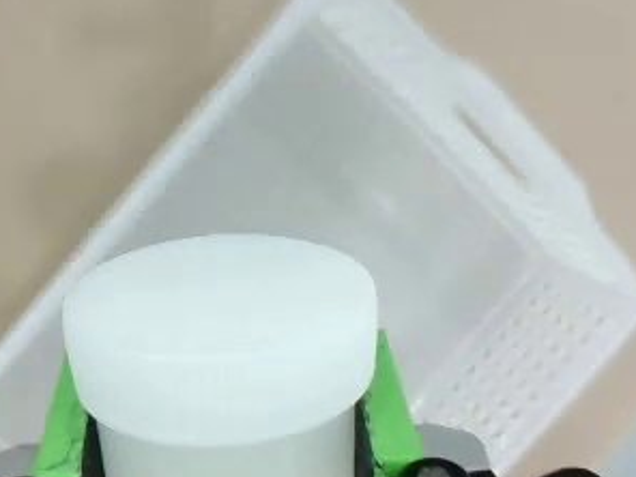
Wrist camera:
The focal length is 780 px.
The z-distance from the camera to the held flask at (x=218, y=314) is 4.5 inches.
The z-distance from the camera to the point at (x=555, y=353) is 14.3 inches.
The z-distance from the camera to the point at (x=540, y=362) is 14.5 inches.
The z-distance from the camera to the point at (x=458, y=209) is 15.3 inches.
